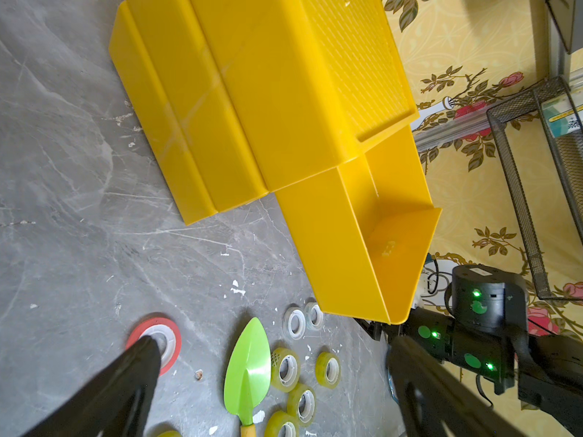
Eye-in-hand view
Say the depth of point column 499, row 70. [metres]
0.618
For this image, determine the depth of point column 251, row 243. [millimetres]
359
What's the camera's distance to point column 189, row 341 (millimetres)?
268
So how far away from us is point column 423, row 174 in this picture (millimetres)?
294
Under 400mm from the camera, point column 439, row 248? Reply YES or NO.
NO
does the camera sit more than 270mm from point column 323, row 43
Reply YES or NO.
NO
